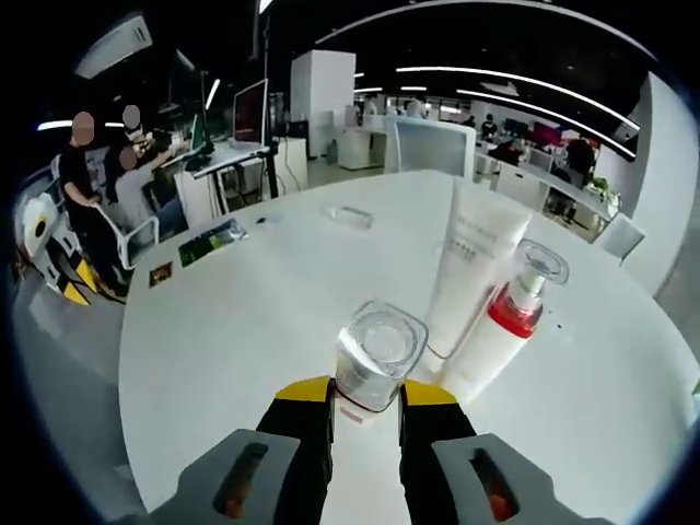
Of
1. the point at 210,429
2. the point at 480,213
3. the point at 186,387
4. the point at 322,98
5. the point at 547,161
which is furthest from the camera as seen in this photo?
the point at 322,98

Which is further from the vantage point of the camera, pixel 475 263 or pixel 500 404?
pixel 500 404

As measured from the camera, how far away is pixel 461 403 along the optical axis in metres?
0.19

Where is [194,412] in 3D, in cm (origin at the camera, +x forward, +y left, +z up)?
(16.1, 17.9, -14.6)

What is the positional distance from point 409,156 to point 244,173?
7.442 ft

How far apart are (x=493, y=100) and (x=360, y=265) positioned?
584.0 cm

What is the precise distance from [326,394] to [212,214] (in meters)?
1.95

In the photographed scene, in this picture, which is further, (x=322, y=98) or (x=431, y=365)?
(x=322, y=98)

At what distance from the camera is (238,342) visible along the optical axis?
23.9cm

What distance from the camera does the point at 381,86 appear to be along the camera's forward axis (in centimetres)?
426.3

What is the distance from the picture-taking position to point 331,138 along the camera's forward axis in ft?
12.54

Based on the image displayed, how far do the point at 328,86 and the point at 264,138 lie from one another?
161.84 inches

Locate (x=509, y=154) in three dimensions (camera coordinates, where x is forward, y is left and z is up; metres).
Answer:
(1.643, -1.356, 1.124)

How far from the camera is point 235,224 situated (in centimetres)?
46.6

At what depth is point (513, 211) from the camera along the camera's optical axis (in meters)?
0.11

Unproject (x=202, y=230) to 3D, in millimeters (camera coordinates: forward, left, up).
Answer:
(455, 391, 108)

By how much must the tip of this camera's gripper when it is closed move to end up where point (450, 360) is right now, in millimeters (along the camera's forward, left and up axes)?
(66, -68, -24)

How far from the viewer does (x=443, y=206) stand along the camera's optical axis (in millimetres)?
585

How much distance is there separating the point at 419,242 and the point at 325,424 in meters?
0.40

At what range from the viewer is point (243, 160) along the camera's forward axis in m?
0.58

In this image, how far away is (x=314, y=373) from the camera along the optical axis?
22.0 cm

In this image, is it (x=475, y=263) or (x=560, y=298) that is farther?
(x=560, y=298)

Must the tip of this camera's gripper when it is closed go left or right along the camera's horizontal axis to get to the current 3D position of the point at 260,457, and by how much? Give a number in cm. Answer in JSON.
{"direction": "left", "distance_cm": 4.0}

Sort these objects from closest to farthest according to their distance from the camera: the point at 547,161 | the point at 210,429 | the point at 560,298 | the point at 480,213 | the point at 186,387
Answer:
the point at 480,213 → the point at 210,429 → the point at 186,387 → the point at 560,298 → the point at 547,161

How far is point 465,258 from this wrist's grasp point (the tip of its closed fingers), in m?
0.09

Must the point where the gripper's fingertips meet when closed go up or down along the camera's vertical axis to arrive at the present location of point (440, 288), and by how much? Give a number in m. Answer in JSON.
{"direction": "up", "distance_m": 0.044}

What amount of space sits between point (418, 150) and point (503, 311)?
1119 millimetres
